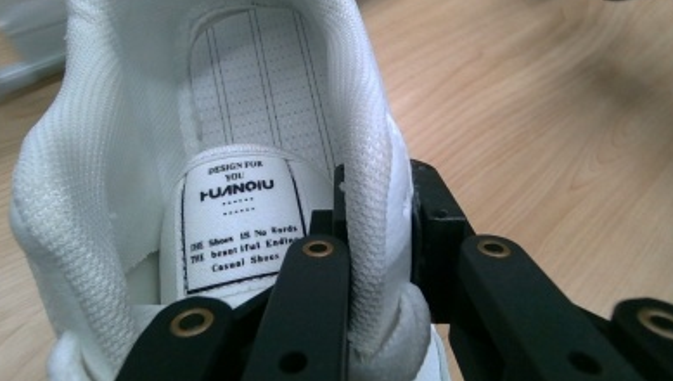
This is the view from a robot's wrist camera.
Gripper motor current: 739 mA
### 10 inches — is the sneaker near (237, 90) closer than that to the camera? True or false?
true

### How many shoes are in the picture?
One

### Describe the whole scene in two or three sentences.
A black gripper is holding the side of a white shoe, seen from above with its padded collar and printed label visible. The shoe is over a light wood-grain surface. Part of a pale, blurry object shows at the upper left edge.

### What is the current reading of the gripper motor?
The gripper motor current reads 739 mA.

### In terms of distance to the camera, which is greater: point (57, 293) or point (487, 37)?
point (487, 37)

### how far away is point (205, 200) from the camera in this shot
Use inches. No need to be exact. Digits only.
5

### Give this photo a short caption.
Robot gripper grasping a white shoe

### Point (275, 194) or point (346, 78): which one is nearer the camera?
point (346, 78)

